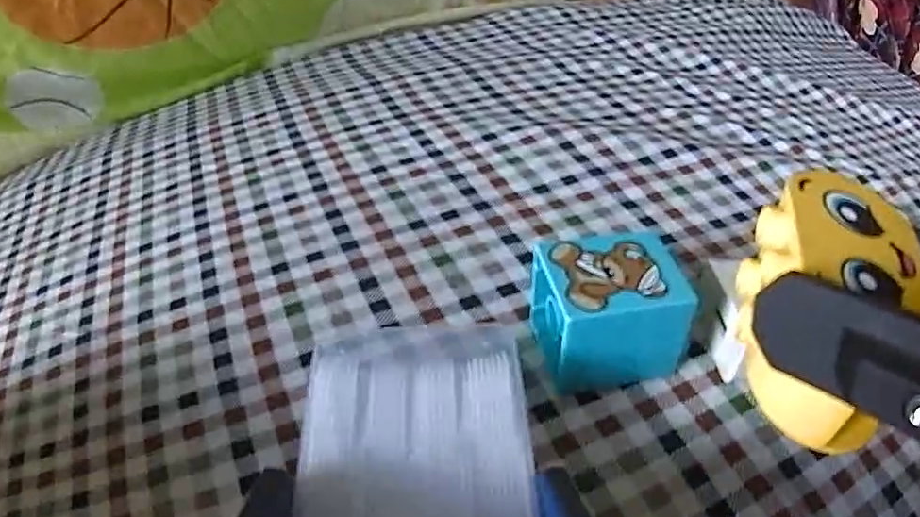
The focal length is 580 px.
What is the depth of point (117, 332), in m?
0.20
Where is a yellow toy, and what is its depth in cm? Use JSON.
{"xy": [830, 225], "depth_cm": 9.7}
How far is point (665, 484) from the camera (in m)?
0.14
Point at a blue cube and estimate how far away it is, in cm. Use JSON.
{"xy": [610, 302], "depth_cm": 14.0}
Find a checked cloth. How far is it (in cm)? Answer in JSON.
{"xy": [80, 353], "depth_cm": 19.3}
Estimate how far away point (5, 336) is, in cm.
20.7
